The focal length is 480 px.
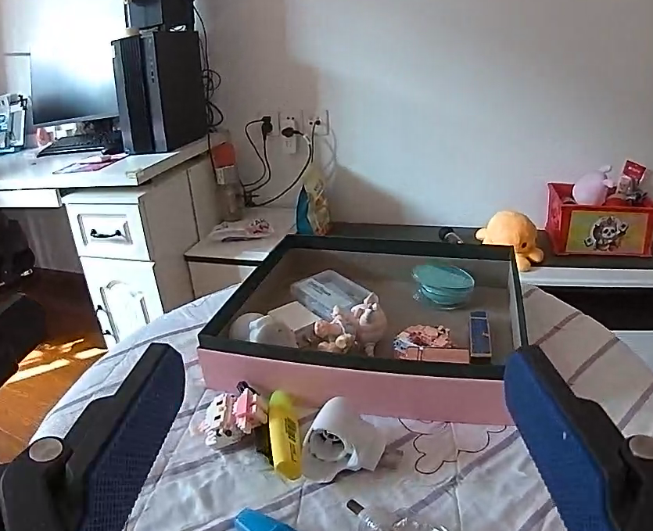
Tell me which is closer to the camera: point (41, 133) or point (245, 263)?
point (245, 263)

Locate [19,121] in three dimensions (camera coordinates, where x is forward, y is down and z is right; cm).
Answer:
(183.9, -63.4, -143.8)

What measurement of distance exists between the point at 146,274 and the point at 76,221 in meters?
0.28

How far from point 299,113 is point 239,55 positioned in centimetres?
29.5

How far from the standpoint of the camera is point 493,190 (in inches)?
58.91

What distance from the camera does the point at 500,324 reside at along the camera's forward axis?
1.601ft

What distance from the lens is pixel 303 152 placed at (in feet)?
5.21

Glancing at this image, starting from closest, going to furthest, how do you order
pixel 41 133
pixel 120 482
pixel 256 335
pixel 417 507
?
pixel 120 482 → pixel 417 507 → pixel 256 335 → pixel 41 133

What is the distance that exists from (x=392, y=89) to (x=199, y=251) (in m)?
0.79

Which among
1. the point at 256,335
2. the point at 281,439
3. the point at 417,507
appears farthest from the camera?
the point at 256,335

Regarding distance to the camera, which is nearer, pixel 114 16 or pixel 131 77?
pixel 131 77

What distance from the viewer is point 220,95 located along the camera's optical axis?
1.59 m

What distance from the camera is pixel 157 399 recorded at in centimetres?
9.8

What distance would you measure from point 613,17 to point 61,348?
233.3 centimetres

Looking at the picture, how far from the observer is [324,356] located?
38.1cm

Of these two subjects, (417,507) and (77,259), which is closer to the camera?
(417,507)

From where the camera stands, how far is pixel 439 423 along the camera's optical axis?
0.37 m

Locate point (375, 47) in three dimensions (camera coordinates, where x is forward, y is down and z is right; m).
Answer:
(1.404, -0.684, 0.153)

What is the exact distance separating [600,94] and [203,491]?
59.90 inches

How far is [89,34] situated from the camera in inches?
58.13

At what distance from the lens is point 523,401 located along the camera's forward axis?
101 mm

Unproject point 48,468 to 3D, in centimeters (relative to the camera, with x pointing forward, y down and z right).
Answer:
(6.8, 3.6, -4.8)

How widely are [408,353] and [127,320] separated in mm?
1234
